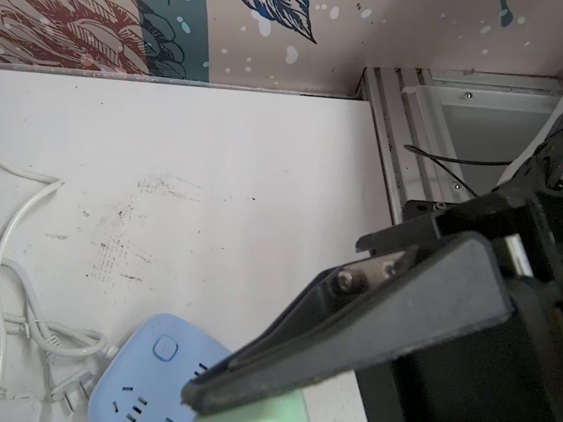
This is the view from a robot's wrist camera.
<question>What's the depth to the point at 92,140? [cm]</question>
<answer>About 44.2 cm</answer>
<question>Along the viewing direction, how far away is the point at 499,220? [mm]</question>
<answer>About 122 mm</answer>
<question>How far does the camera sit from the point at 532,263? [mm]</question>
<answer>About 119 mm</answer>
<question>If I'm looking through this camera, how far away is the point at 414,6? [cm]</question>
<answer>About 50.7 cm</answer>
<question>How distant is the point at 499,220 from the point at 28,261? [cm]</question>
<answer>About 38.2 cm</answer>
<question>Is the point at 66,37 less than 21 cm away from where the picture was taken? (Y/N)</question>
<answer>N</answer>
